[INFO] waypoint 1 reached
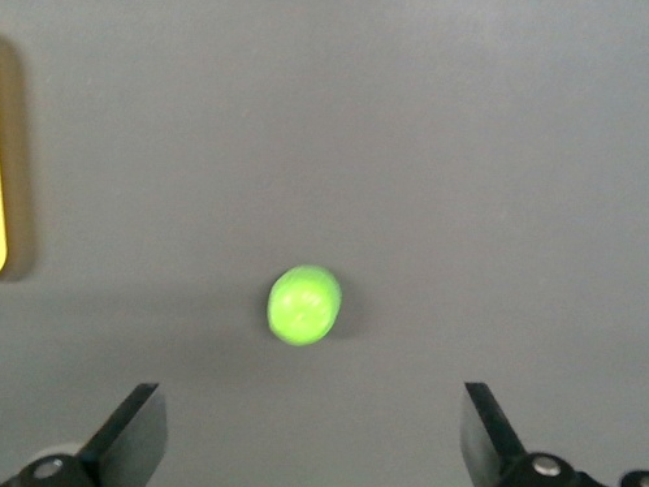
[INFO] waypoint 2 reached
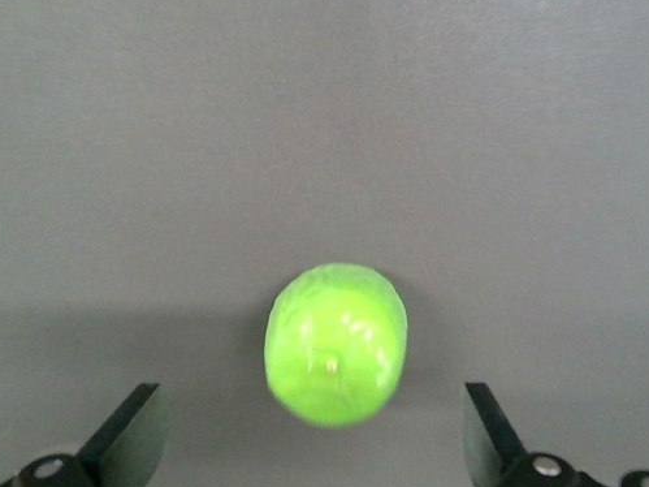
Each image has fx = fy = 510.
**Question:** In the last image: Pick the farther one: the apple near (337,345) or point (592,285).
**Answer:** point (592,285)

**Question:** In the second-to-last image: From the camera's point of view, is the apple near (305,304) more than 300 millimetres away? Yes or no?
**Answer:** Yes

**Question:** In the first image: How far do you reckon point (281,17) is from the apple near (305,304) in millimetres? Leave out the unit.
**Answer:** 287

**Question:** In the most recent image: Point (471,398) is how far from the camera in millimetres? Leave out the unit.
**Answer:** 139

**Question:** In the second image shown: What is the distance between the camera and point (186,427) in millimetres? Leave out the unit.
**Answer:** 312

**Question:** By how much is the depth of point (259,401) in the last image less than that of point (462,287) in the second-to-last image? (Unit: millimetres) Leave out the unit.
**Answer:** 242

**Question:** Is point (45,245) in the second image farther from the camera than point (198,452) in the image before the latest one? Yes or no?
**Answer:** No

